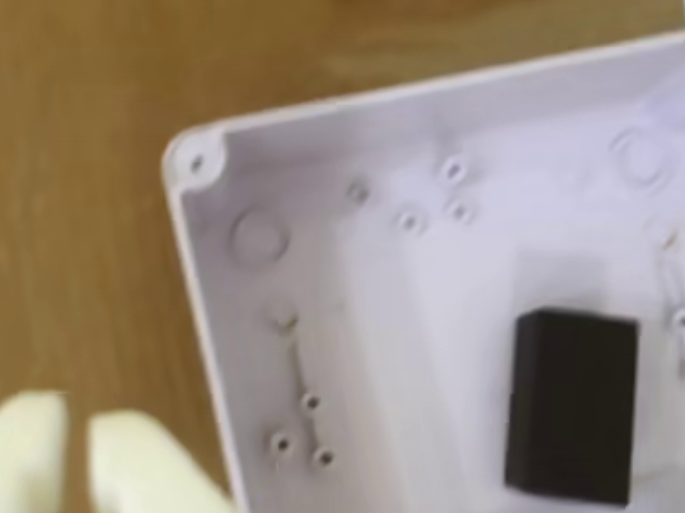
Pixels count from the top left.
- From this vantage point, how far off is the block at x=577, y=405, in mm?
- 281 millimeters
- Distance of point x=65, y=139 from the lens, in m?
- 0.31 meters
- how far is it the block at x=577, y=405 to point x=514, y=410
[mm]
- 15 millimeters
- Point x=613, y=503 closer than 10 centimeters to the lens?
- no
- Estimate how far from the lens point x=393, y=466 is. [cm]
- 29 centimeters
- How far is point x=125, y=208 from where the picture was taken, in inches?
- 12 inches
